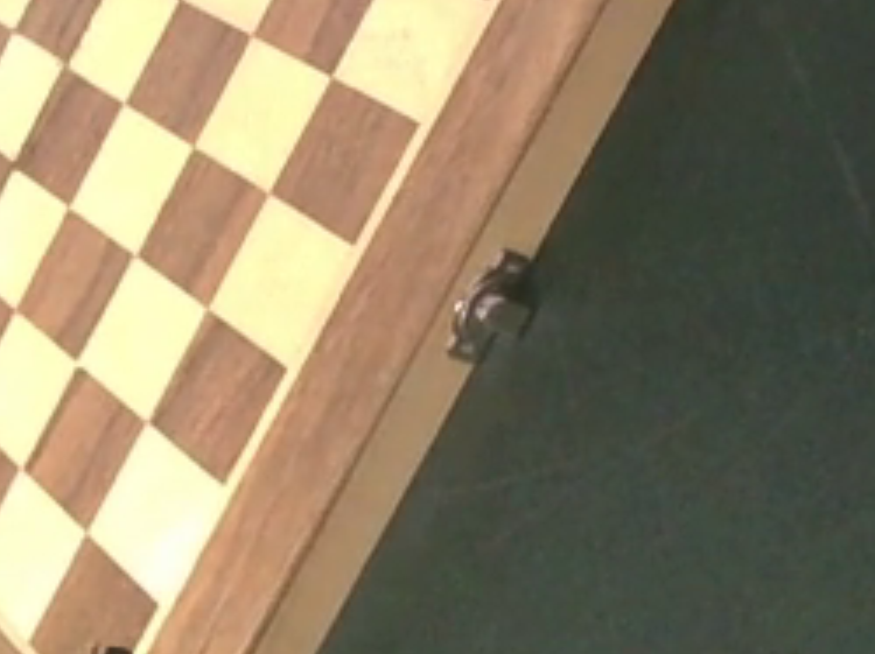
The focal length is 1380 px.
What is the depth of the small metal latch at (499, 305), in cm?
30.8
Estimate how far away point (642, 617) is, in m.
0.269
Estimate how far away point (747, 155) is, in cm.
28.1
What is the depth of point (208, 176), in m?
0.331
